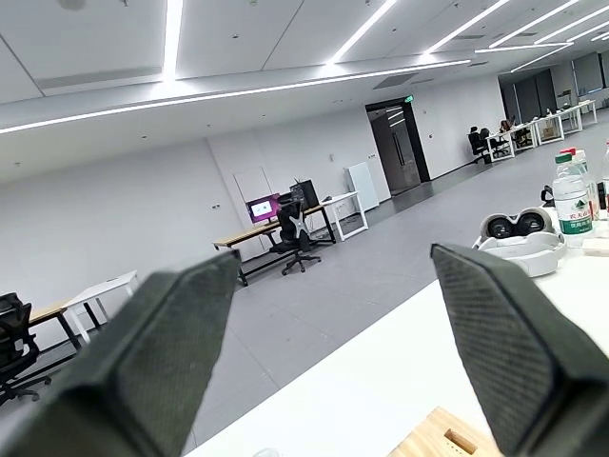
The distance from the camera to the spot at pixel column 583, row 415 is 0.045 m.
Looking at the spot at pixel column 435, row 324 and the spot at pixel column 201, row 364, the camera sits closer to the spot at pixel column 201, row 364.
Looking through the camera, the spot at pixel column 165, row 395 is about 0.060 m away.
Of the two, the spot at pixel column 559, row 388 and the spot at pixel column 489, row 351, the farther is the spot at pixel column 489, row 351.
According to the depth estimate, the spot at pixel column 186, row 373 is 0.067 m from the camera.
